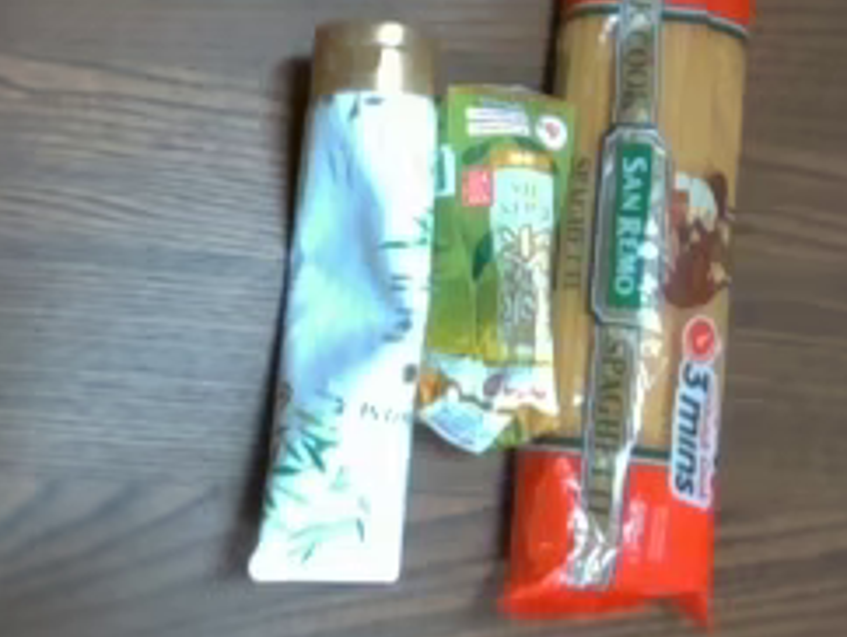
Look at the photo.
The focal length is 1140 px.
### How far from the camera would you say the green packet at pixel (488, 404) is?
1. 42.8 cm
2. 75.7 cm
1

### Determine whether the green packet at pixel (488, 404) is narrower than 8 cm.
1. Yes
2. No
1

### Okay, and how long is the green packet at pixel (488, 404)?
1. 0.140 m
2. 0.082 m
1

